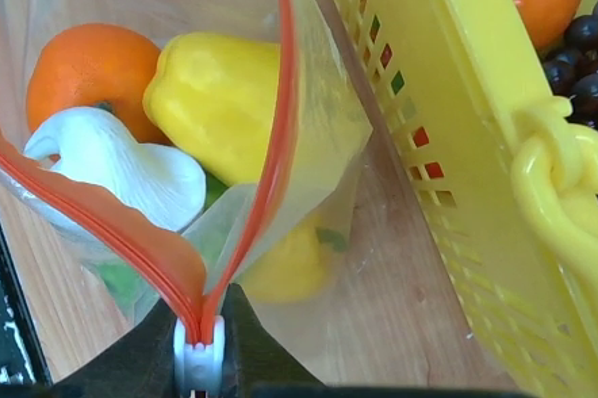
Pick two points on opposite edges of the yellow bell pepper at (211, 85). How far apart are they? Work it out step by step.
True span ~ 5.5 cm
Opposite edges: (199, 162), (220, 34)
Span in the image = sqrt((220 - 199)**2 + (162 - 34)**2) = 130 px
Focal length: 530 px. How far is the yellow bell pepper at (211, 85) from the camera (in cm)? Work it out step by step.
Distance = focal length * true span / span in the image = 530 * 5.5 / 130 = 22.4 cm
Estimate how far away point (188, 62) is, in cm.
21.6
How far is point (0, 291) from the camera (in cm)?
37.8
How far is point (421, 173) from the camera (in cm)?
29.4
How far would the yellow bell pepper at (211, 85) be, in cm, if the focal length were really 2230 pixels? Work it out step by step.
Distance = focal length * true span / span in the image = 2230 * 5.5 / 130 = 94.3 cm
